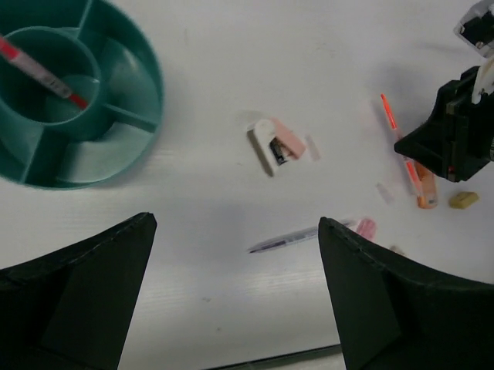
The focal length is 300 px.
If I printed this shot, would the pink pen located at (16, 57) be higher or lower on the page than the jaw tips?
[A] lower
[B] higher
B

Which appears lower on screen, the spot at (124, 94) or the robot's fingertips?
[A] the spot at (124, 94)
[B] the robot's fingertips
B

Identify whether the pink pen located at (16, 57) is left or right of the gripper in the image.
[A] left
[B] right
A

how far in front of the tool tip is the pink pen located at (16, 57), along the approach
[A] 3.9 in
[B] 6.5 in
A

